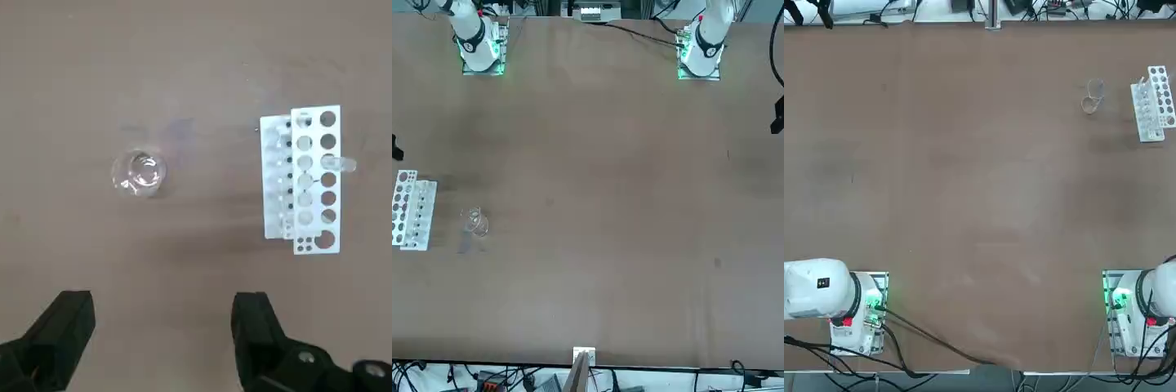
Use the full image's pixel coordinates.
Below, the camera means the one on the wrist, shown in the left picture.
> distance from camera to the surface at (387, 120)?
A) 0.55 metres B) 0.31 metres C) 0.97 metres D) 1.72 metres
A
> Between the surface at (158, 198) and the white rack at (305, 181), which is nearer the lens?
A) the white rack at (305, 181) B) the surface at (158, 198)
A
> how far apart the surface at (277, 75) and the white rack at (305, 181)
A) 0.20 metres B) 0.33 metres
A
> How far is the surface at (168, 273) from me, looking through this camera?
A) 1.03 metres B) 0.60 metres
B
> Depth to the surface at (277, 75), please.
A) 0.37 metres B) 0.54 metres C) 0.25 metres D) 0.17 metres
B
> How far from the camera would you say the surface at (129, 76) is?
A) 0.54 metres B) 1.32 metres C) 0.85 metres D) 0.35 metres
A
> More than 0.3 metres between the camera and the surface at (218, 338)?
A) No B) Yes
B
